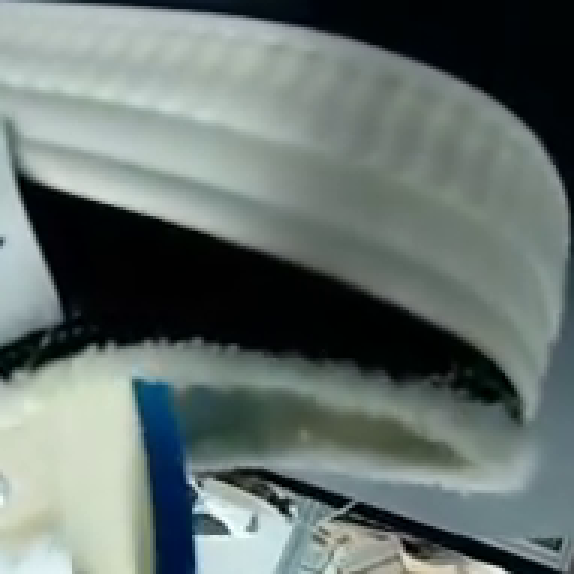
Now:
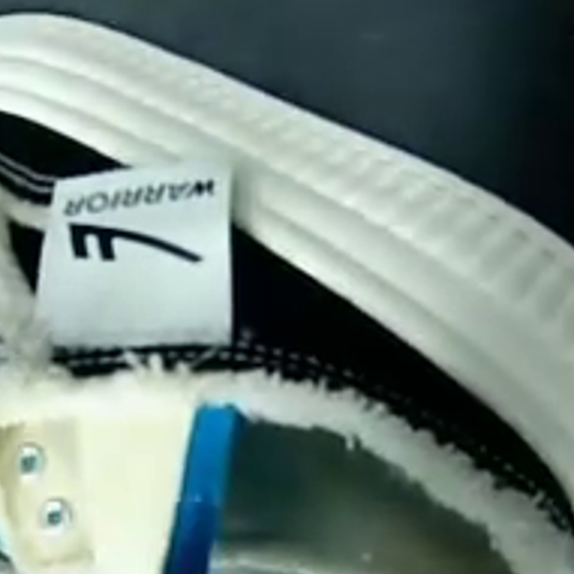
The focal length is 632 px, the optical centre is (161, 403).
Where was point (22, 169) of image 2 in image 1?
out of view
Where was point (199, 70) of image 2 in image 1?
out of view
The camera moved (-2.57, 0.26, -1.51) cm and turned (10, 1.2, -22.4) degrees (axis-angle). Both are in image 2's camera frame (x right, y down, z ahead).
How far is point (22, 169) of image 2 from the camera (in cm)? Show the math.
Match in image 1: out of view, so can't triangulate
Depth by eye ≈ 13.7 cm
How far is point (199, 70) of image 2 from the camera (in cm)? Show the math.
Match in image 1: out of view, so can't triangulate
Depth by eye ≈ 12.8 cm
